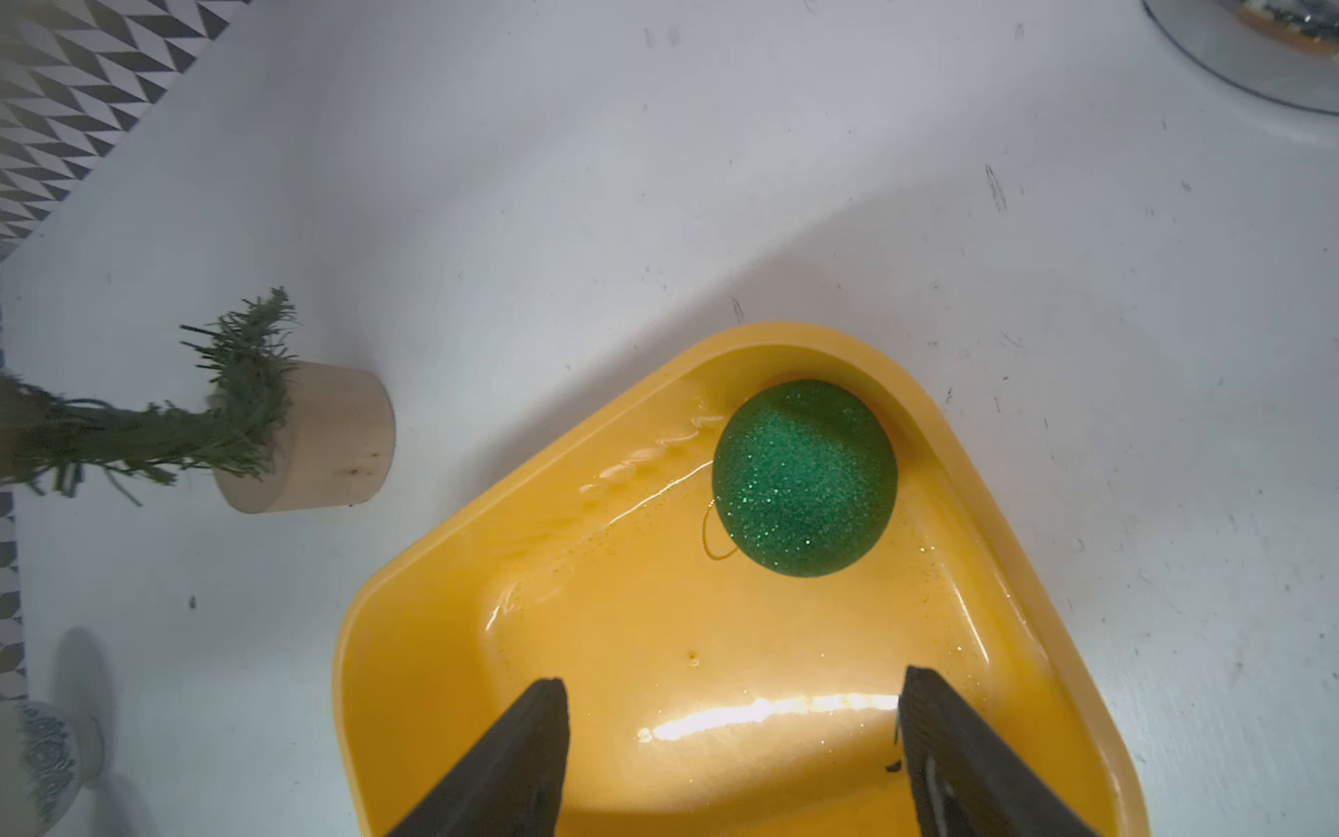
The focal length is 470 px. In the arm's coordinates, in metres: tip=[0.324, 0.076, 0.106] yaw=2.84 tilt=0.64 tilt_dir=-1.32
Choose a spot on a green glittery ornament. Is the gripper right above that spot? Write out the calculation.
Green glittery ornament: at (805, 478)
Spot straight below the gripper: (784, 591)
Offset right in the image ≈ 0.015 m
Offset up in the image ≈ 0.041 m
Image right, in the arm's axes = (cos(yaw), sin(yaw)) = (cos(2.84), sin(2.84)) = (-0.955, 0.297)
Image up, in the arm's axes = (-sin(yaw), cos(yaw)) = (-0.297, -0.955)
Move = offset right × image right + offset up × image up = 0.015 × (-0.955, 0.297) + 0.041 × (-0.297, -0.955) = (-0.027, -0.035) m
Goal = tip + move = (0.324, 0.076) + (-0.027, -0.035) = (0.297, 0.041) m
Length of the move = √((-0.027)² + (-0.035)²) = 0.044 m
Lined up (within 0.02 m)? 0.044 ≥ 0.02, so no
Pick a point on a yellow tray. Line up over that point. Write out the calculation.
Yellow tray: at (652, 615)
Spot straight below the gripper: (784, 591)
Offset right in the image ≈ -0.057 m
Offset up in the image ≈ -0.016 m
Image right, in the arm's axes = (cos(yaw), sin(yaw)) = (cos(2.84), sin(2.84)) = (-0.955, 0.297)
Image up, in the arm's axes = (-sin(yaw), cos(yaw)) = (-0.297, -0.955)
Move = offset right × image right + offset up × image up = -0.057 × (-0.955, 0.297) + (-0.016) × (-0.297, -0.955) = (0.059, -0.002) m
Goal = tip + move = (0.324, 0.076) + (0.059, -0.002) = (0.383, 0.074) m
Length of the move = √(0.059² + (-0.002)²) = 0.059 m
Already lined up (within 0.02 m)? 0.059 ≥ 0.02, so no
